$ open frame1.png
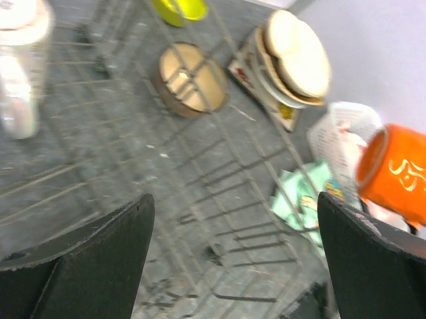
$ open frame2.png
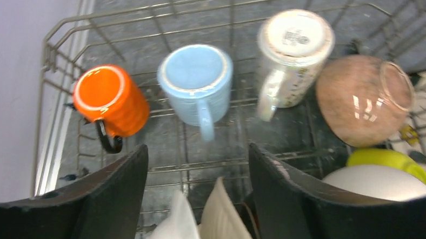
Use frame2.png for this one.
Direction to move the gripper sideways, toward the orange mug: left.
